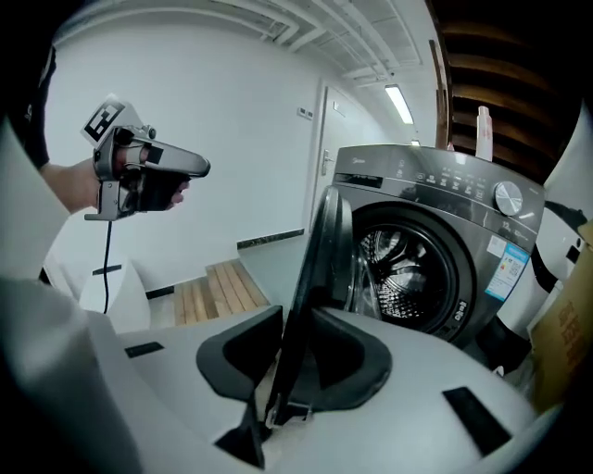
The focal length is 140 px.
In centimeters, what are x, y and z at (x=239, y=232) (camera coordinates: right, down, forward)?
(-57.5, -4.7, 133.4)

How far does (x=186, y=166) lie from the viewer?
0.13 m

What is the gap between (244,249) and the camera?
1478 mm

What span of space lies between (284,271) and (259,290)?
295 mm

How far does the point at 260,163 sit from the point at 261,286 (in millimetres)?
1100

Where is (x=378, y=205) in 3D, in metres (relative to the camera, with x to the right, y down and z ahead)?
(0.217, -0.087, 0.336)

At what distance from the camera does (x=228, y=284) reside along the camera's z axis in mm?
1038

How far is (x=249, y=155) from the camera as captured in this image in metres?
1.11

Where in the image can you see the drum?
(397,269)

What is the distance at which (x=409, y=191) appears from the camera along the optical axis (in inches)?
10.41

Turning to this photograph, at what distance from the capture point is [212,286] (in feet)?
3.24

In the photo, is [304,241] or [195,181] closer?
[195,181]

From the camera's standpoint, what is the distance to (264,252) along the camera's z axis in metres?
1.49

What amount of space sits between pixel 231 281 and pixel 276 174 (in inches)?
43.43

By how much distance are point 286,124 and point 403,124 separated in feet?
10.06

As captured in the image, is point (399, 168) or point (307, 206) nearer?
point (399, 168)

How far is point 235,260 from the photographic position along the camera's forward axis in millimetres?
1344

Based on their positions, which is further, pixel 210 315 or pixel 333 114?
pixel 333 114
